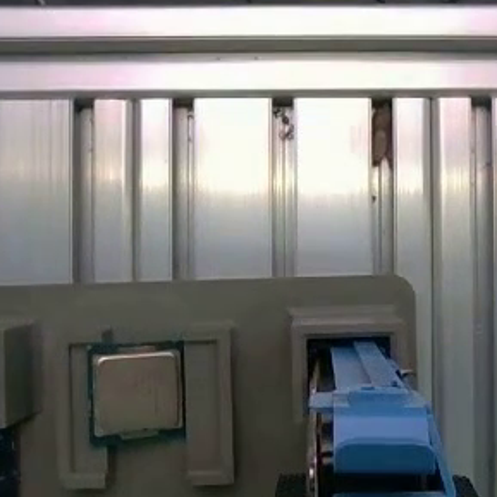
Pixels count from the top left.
Q: To stack the small silver square chip at [134, 389] on top of the disk, which way across the picture must the small silver square chip at [134, 389] be moved, left or right?
[A] left
[B] right
A: B
Q: If I crop a thin strip at a time from the right side, which of the disk or the small silver square chip at [134, 389] stays in the picture longer?
[A] the small silver square chip
[B] the disk
A: A
Q: Imagine walking toward the camera from a point far beyond both objects along its line of sight. Which would you reach second, the disk or the small silver square chip at [134, 389]?
[A] the disk
[B] the small silver square chip
A: A
Q: Starting at the camera, which would the arm touch after the longer straight move, the small silver square chip at [134, 389] or the disk?
[A] the small silver square chip
[B] the disk
A: A
